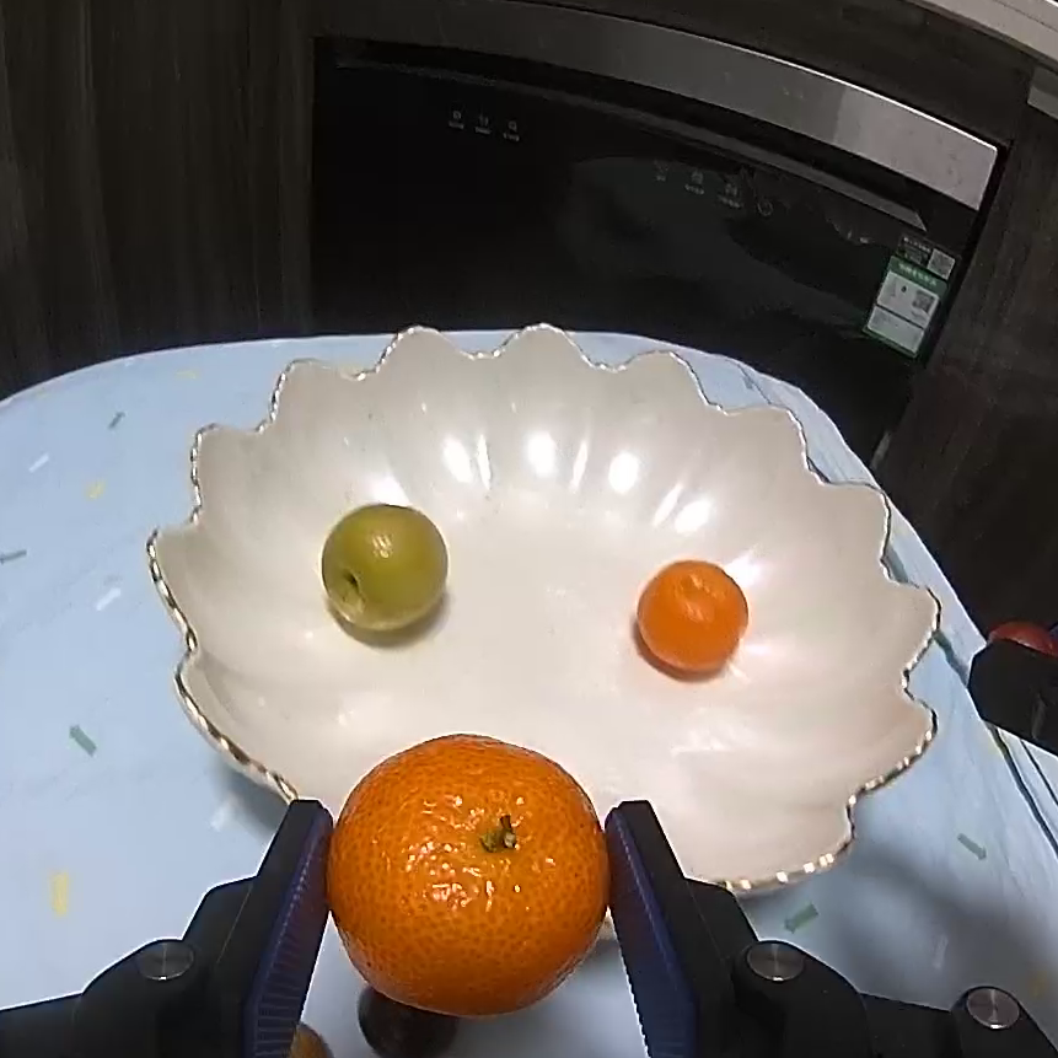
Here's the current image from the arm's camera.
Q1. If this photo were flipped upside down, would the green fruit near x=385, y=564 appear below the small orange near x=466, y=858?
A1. Yes

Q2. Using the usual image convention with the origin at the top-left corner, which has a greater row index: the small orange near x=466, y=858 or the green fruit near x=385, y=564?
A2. The small orange

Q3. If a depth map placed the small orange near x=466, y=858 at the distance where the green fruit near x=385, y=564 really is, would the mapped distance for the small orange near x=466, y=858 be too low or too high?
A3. Too high

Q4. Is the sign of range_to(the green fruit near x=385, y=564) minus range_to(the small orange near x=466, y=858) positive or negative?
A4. Positive

